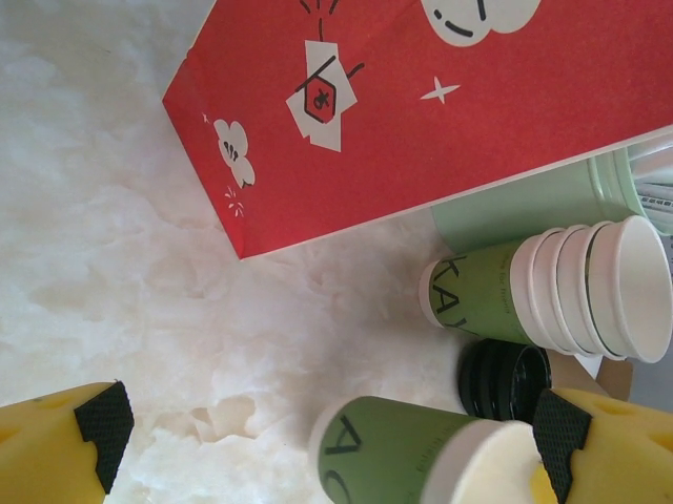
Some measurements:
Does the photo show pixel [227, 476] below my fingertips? Yes.
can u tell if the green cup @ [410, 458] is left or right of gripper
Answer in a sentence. The lateral correction needed for the green cup @ [410, 458] is to the right.
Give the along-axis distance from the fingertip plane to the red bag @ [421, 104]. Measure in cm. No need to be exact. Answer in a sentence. Ignoring sideways offset, the red bag @ [421, 104] is ahead of the fingertips along the gripper's pointing direction by 6 cm.
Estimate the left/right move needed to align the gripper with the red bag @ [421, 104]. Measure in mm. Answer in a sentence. The left-right offset of the red bag @ [421, 104] with respect to the end effector is 26 mm right.
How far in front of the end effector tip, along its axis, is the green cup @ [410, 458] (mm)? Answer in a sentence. The gripper's remaining advance to be level with the green cup @ [410, 458] is 59 mm.
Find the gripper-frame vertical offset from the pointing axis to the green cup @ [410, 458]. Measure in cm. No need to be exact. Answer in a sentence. In the end effector's frame, the vertical correction needed to align with the green cup @ [410, 458] is 9 cm down.
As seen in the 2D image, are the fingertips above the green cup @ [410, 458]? Yes.
